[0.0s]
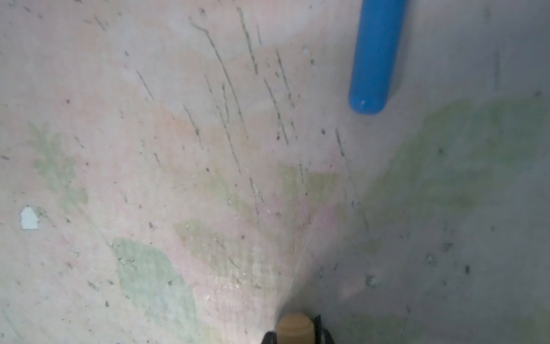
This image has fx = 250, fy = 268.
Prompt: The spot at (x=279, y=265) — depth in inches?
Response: 3.5 in.

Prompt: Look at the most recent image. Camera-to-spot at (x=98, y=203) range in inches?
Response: 4.2 in.

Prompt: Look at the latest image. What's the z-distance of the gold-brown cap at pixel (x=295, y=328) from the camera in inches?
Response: 3.2 in.

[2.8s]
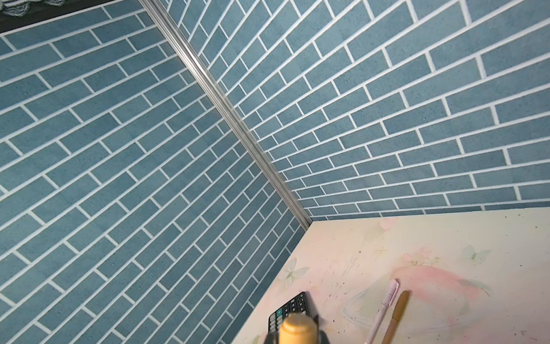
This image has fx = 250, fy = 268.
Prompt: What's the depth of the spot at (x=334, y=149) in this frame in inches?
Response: 26.7 in.

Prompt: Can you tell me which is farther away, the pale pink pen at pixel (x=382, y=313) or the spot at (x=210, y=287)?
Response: The spot at (x=210, y=287).

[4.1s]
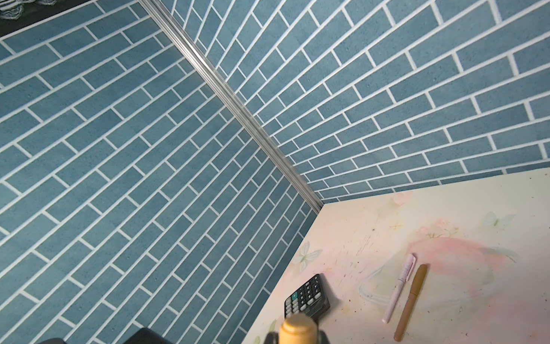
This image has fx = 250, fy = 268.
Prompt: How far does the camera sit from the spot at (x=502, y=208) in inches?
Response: 16.5 in.

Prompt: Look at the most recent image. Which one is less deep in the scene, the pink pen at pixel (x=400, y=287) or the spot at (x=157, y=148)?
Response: The pink pen at pixel (x=400, y=287).

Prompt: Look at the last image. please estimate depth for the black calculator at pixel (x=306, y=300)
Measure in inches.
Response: 22.3 in.

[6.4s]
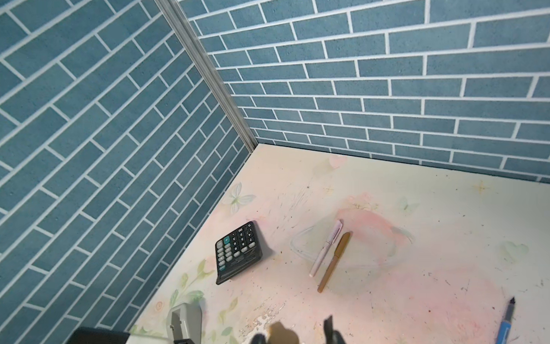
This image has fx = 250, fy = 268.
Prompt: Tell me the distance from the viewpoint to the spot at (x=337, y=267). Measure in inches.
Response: 20.3 in.

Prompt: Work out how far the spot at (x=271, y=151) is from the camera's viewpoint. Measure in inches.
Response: 33.5 in.

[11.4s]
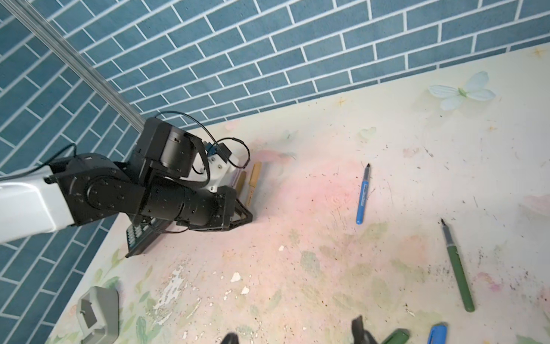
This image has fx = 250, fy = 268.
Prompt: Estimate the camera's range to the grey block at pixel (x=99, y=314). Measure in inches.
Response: 20.2 in.

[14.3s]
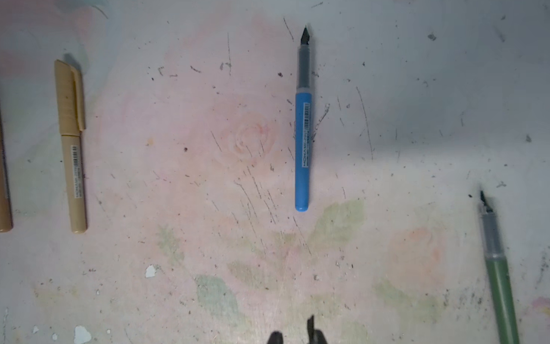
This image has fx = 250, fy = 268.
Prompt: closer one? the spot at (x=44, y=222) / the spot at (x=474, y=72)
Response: The spot at (x=474, y=72).

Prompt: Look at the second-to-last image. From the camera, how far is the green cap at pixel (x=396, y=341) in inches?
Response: 11.3 in.

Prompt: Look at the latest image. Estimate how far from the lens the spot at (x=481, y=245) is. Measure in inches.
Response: 6.5 in.

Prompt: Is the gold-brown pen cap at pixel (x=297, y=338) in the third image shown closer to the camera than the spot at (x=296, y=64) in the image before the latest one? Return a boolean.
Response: True

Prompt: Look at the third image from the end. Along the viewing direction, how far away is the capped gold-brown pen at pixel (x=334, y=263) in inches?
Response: 20.5 in.

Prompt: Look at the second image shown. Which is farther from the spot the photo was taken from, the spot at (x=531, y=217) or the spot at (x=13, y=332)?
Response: The spot at (x=13, y=332).

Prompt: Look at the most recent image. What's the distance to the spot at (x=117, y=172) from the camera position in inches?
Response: 9.2 in.

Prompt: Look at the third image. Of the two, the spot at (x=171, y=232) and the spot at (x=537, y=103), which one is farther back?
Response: The spot at (x=171, y=232).

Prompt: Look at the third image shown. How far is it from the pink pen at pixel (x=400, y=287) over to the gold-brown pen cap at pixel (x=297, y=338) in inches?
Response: 18.0 in.

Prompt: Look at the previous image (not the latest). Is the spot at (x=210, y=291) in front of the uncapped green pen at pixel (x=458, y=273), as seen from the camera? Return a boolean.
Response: False

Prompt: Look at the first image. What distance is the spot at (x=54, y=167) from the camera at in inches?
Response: 4.3 in.

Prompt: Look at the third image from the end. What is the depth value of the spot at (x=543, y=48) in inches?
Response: 13.5 in.

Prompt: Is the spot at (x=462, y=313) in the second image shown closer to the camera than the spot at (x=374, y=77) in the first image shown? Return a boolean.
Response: False

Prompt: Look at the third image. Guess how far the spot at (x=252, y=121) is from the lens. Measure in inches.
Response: 33.8 in.

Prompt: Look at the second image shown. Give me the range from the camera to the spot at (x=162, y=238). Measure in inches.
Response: 26.8 in.

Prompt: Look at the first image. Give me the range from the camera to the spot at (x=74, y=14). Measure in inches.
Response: 3.7 in.

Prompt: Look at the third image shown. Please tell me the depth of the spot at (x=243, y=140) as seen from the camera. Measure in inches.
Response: 33.5 in.

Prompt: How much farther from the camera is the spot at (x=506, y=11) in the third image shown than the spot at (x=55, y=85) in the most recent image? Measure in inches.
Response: 4.1 in.

